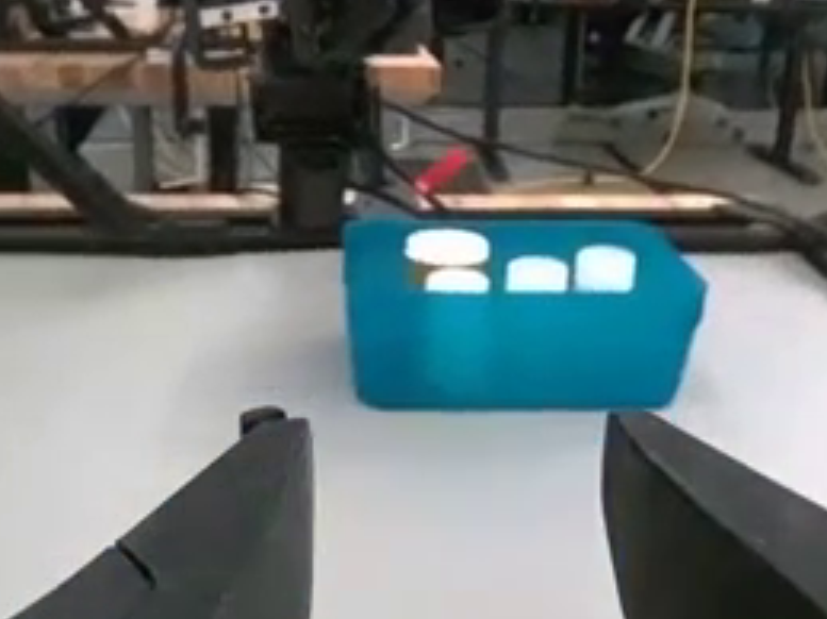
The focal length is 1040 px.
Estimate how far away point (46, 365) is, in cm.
59.3
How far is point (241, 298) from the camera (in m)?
0.706
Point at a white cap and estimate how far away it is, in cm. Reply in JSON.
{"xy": [605, 263], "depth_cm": 60.2}
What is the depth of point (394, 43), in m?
0.558
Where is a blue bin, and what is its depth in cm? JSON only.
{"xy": [506, 349], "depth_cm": 54.4}
